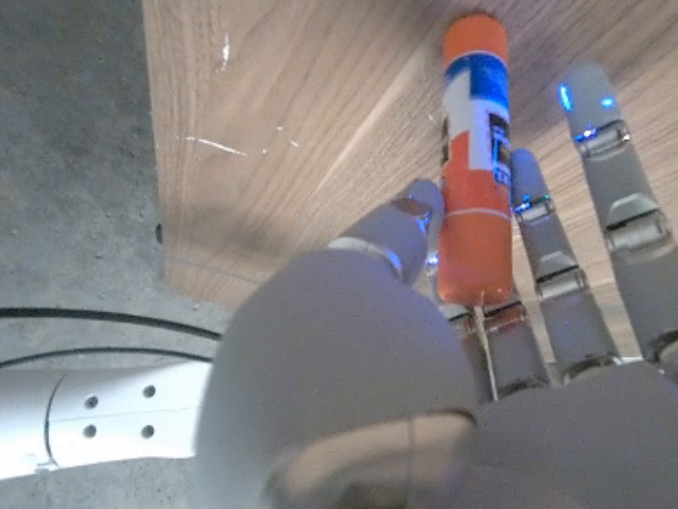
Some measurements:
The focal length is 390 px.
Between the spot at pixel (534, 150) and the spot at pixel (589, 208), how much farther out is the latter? roughly 3.2 cm
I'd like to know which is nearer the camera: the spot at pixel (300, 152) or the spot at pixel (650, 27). the spot at pixel (650, 27)
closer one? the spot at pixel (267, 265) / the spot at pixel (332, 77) the spot at pixel (332, 77)
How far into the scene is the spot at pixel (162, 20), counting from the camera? roughly 20.7 cm
